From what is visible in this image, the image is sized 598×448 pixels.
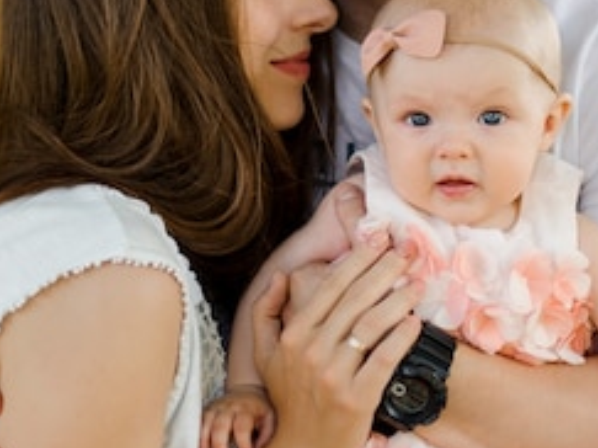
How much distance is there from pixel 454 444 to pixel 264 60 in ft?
2.42

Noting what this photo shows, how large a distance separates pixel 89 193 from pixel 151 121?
0.69 feet

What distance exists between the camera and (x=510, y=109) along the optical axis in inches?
105

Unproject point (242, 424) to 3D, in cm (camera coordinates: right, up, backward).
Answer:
(-9, -31, -263)

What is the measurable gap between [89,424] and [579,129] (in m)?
1.04

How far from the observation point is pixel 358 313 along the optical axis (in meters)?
2.59

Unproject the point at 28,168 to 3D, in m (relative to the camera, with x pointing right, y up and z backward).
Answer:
(-0.42, 0.09, -2.65)

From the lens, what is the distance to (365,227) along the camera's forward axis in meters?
2.70

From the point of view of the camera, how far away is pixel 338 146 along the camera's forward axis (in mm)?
3128

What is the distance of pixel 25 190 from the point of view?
102 inches

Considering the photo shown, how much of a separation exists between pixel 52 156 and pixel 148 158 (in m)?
0.15

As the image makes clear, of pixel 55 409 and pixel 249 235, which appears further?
pixel 249 235

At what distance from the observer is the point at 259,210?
9.25ft

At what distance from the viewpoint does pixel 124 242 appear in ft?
7.96

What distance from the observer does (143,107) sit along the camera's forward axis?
106 inches

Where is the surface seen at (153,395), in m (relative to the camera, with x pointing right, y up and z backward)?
(-0.20, -0.24, -2.41)

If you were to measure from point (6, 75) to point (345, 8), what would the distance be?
700 millimetres

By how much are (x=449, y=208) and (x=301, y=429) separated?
430mm

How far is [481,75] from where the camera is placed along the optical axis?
2.65m
